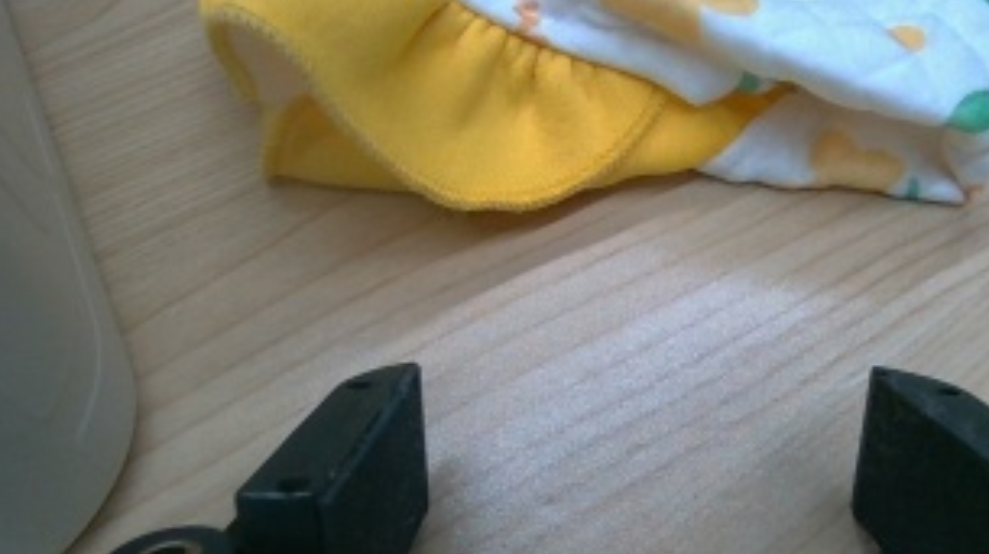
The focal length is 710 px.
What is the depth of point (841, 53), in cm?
11.3
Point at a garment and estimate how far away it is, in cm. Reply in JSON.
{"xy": [481, 95], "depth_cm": 12.0}
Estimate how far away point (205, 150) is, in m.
0.142
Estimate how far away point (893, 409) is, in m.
0.083
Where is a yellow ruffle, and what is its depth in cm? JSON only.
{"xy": [413, 98], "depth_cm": 11.3}
